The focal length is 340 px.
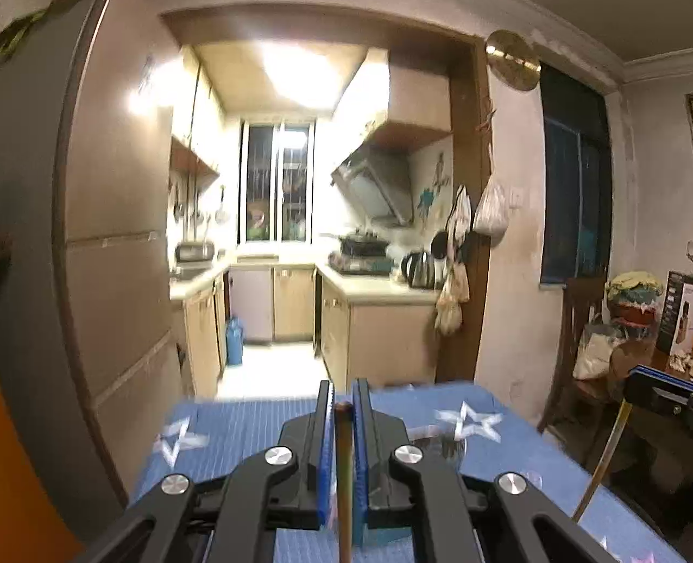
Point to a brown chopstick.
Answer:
[343,501]

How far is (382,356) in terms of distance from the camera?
1.71 meters

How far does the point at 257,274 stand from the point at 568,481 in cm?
281.2

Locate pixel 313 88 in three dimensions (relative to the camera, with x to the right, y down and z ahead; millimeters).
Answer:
(-283, -1688, 2550)

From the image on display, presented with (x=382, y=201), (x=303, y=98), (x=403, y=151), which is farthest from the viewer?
(x=303, y=98)

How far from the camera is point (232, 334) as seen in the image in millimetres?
2566

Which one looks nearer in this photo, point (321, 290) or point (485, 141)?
point (485, 141)

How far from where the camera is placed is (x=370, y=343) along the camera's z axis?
1674mm

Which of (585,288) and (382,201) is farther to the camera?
(382,201)

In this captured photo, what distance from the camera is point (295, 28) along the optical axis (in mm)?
1214

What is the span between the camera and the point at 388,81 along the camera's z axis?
1.48 m

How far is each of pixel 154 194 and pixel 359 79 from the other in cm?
173.4

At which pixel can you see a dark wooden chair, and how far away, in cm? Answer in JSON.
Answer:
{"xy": [576, 331], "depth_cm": 153.8}

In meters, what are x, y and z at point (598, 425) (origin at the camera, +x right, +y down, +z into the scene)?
(1.318, 0.708, 1.242)

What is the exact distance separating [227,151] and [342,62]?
1.60 metres

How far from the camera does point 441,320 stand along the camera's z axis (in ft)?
5.07

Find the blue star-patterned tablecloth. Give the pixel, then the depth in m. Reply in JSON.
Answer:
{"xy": [245, 430], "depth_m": 0.594}

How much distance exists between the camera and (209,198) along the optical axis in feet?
10.21

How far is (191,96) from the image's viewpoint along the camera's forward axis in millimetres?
1770

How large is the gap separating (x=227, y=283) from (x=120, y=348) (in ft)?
7.25
